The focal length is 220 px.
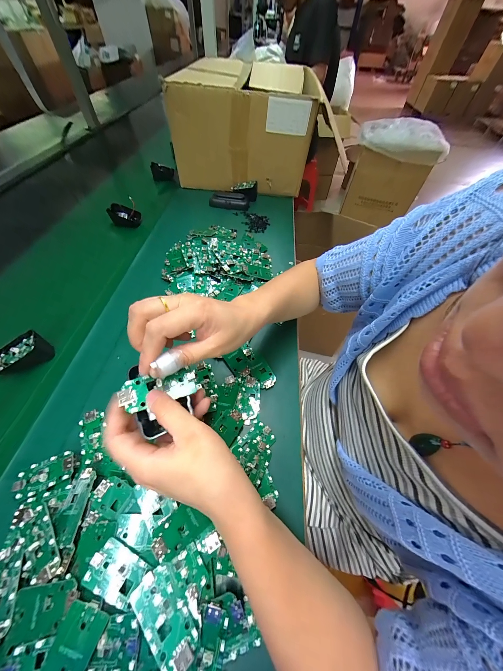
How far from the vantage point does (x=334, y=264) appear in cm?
30.0

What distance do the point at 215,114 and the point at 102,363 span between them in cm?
58.8

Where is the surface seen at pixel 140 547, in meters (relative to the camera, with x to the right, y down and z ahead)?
(-0.103, 0.196, 0.205)

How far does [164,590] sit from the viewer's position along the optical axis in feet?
0.62

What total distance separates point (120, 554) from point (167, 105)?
81.2cm

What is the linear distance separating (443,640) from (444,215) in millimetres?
302

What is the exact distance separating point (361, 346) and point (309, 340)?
955mm

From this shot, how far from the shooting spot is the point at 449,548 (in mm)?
139

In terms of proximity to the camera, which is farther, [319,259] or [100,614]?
[319,259]

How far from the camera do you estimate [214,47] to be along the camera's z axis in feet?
2.40

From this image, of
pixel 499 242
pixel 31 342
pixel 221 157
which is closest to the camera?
pixel 499 242

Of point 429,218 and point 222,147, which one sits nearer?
point 429,218

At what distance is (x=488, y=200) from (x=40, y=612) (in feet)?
1.61

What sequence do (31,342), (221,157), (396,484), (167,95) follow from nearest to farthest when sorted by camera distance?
(396,484) < (31,342) < (167,95) < (221,157)

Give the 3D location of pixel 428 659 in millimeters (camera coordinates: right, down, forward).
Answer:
(112, 205, 141)

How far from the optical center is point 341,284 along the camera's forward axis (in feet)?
0.97

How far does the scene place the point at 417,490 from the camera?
17.9cm

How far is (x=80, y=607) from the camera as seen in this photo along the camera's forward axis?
0.18 metres

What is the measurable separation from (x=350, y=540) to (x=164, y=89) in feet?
3.04

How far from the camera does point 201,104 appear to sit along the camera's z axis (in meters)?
0.49

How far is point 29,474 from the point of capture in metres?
0.25

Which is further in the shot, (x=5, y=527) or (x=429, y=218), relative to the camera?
(x=5, y=527)

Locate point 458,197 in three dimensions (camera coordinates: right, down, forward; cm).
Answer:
(17.5, -11.6, 18.7)
